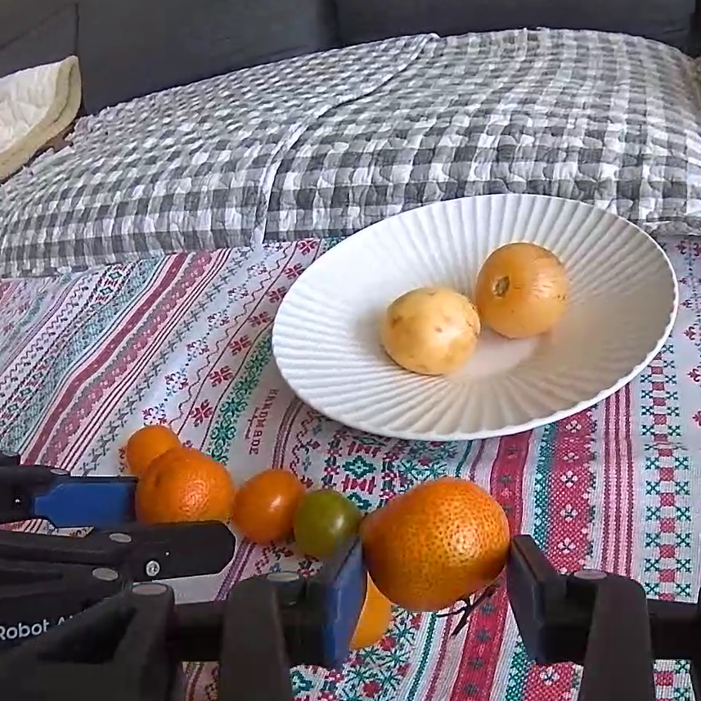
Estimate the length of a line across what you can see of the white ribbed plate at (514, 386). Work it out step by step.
Real span ≈ 20.6 cm
Opposite edges: (274, 352), (675, 284)
Span in the image = √((675 - 274)² + (352 - 284)²) = 407 px
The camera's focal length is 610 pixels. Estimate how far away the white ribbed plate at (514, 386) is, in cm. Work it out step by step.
Distance = focal length × real span / span in the image = 610 × 20.6 / 407 = 30.9 cm
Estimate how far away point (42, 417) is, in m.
0.368
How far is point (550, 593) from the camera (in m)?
0.104
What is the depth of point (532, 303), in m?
0.302
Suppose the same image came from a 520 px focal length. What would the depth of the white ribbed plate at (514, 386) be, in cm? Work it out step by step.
Distance = focal length × real span / span in the image = 520 × 20.6 / 407 = 26.3 cm
